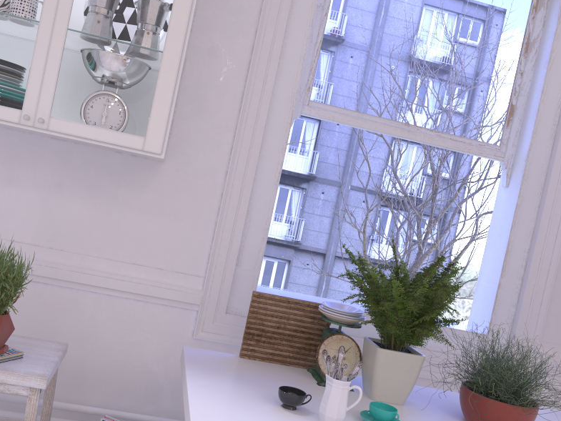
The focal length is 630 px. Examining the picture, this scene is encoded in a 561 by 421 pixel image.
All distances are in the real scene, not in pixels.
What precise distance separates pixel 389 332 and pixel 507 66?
1.44m

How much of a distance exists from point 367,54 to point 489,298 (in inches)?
46.2

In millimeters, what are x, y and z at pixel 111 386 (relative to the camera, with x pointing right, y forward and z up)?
(-656, 2426, -681)

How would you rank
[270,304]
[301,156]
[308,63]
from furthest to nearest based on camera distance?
1. [301,156]
2. [308,63]
3. [270,304]

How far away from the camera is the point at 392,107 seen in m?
2.72

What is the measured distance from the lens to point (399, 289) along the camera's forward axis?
1926 millimetres

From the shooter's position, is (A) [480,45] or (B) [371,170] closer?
(A) [480,45]

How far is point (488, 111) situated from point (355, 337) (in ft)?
3.76

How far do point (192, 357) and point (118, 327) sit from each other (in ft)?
1.62

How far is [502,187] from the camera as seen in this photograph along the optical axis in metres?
2.87

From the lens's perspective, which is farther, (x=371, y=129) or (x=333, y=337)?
(x=371, y=129)

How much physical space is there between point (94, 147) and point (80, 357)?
31.6 inches

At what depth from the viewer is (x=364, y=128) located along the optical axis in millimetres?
2691

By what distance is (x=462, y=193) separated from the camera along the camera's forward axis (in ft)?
20.4

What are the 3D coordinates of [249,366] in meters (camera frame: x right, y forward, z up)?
(-0.11, 2.11, -0.52)

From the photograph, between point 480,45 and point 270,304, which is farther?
point 480,45

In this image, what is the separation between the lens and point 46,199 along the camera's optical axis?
2349 mm

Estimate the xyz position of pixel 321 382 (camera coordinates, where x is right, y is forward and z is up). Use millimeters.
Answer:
(135, 2066, -562)

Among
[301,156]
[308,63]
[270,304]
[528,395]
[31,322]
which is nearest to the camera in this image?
[528,395]

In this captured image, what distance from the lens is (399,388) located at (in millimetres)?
2017

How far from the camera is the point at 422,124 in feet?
9.03

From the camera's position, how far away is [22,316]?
235 cm

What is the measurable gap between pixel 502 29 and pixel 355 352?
160 cm
